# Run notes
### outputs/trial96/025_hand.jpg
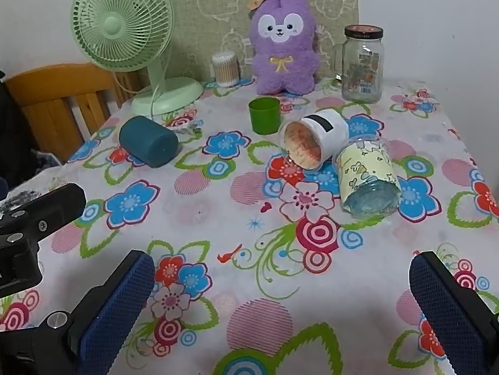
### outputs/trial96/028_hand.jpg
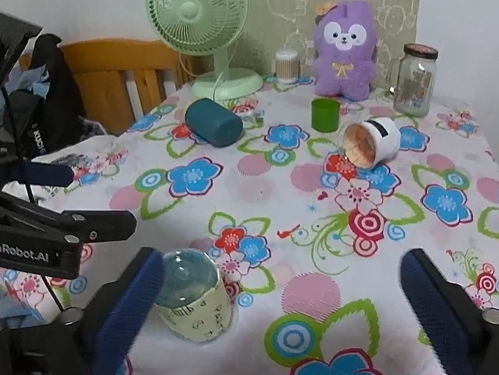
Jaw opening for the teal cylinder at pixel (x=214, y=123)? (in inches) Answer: 2.7 inches
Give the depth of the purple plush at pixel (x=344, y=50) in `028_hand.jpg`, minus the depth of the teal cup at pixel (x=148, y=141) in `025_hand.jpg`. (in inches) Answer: 6.9 inches
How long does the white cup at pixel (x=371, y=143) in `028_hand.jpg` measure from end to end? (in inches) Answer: 3.6 inches
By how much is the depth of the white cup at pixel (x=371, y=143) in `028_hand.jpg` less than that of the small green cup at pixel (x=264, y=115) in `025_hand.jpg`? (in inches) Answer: 2.6 inches
